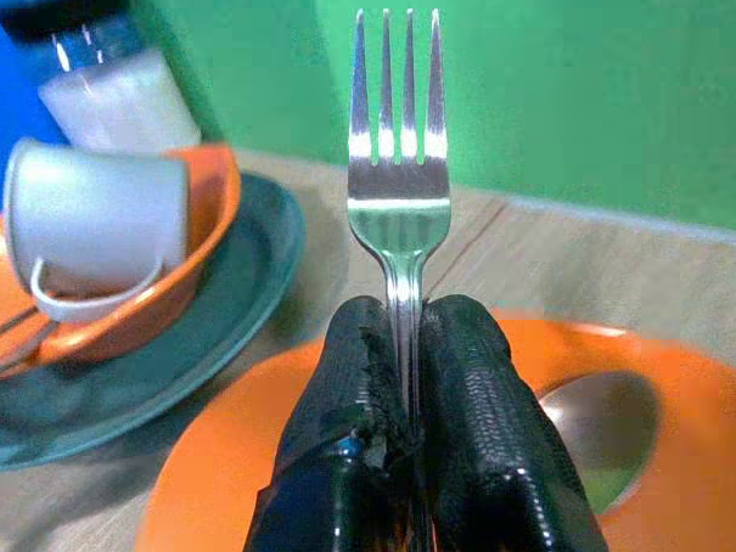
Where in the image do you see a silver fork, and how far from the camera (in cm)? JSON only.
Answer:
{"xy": [398, 172], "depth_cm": 11.9}

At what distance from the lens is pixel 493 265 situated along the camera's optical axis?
0.269 meters

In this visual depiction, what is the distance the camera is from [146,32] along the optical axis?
398 millimetres

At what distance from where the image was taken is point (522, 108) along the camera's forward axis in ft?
0.838

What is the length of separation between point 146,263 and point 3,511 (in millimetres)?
127

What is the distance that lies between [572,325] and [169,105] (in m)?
0.363

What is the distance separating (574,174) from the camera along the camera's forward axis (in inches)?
10.35

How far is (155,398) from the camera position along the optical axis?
216 mm

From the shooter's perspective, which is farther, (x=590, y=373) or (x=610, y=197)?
(x=610, y=197)

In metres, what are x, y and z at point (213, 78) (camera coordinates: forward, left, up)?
(0.387, 0.121, 0.156)

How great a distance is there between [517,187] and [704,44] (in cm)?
11.4

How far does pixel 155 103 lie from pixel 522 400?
16.54 inches

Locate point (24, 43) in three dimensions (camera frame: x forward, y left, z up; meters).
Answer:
(0.353, 0.245, 0.167)

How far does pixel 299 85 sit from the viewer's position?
1.113 ft

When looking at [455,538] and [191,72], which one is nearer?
[455,538]

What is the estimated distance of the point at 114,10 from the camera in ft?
1.231

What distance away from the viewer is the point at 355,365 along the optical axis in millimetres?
72

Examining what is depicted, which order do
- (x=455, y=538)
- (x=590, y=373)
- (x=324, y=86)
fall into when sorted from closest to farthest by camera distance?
(x=455, y=538) < (x=590, y=373) < (x=324, y=86)
